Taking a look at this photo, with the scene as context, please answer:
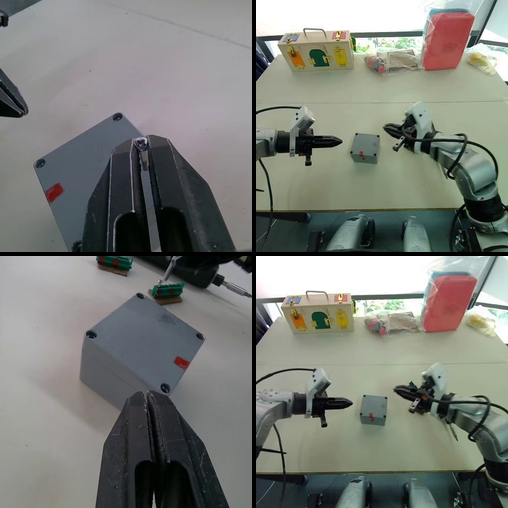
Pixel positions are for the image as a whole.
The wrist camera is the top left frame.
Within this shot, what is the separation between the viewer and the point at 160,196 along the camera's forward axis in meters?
0.065

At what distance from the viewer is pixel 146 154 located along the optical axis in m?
0.090

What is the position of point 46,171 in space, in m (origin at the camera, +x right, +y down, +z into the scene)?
(-0.048, 0.028, 0.155)

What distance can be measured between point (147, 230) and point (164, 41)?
315 millimetres

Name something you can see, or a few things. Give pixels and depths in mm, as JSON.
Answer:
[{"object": "small screw", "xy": [141, 141], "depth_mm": 94}]

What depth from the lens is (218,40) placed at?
324 mm

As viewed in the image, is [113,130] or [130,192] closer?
[130,192]

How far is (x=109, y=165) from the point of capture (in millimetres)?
81

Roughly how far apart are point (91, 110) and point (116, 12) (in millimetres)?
241

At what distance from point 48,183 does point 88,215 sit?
9.1cm

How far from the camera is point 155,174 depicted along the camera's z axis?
0.071 meters

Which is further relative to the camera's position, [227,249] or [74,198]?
[74,198]

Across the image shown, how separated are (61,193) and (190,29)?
0.993 feet

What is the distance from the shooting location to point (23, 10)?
52.1 centimetres

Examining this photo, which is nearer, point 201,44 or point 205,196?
point 205,196

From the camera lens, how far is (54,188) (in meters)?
0.146

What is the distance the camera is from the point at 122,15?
42.3cm

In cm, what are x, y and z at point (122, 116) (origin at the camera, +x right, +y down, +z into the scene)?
(-0.2, -0.6, 17.0)
